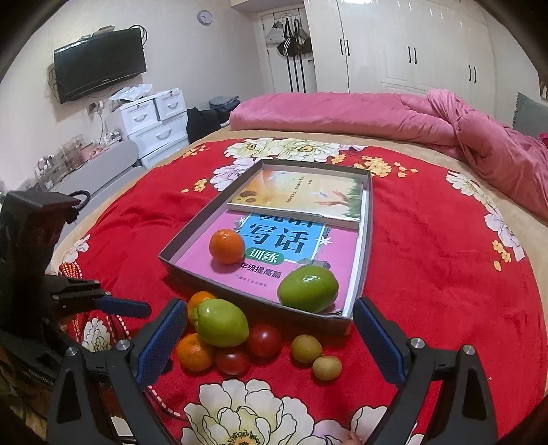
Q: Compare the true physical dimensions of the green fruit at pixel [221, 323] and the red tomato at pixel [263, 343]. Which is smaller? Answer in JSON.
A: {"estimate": "red tomato"}
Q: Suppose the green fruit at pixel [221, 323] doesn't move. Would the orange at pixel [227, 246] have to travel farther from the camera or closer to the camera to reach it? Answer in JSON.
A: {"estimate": "closer"}
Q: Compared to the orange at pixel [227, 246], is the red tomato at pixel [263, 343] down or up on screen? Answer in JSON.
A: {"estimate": "down"}
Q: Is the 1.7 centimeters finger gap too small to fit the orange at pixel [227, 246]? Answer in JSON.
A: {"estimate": true}
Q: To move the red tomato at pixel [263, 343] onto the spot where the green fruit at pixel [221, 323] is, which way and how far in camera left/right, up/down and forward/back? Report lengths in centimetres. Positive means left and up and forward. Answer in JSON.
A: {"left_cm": 3.1, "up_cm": 2.3, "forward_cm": -1.2}
